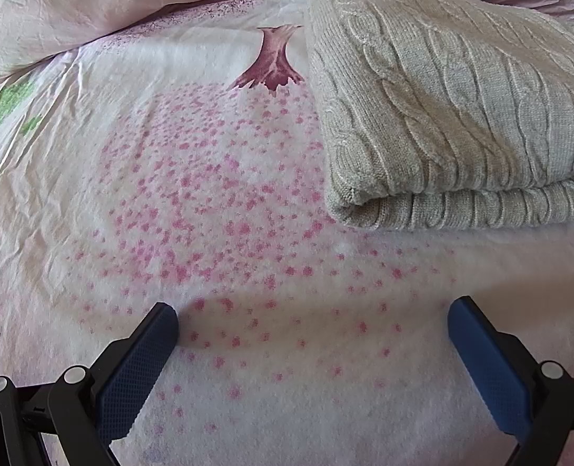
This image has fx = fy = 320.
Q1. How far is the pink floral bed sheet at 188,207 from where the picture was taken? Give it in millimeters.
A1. Around 138 millimeters.

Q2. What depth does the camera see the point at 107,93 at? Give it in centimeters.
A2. Around 20.3 centimeters.

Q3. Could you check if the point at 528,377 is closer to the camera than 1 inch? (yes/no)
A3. No.

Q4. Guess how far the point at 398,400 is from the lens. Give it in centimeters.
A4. Around 9.2 centimeters.

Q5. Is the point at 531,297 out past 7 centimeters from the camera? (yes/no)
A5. Yes.

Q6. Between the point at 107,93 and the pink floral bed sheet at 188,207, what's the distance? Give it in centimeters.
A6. Around 14.6 centimeters.

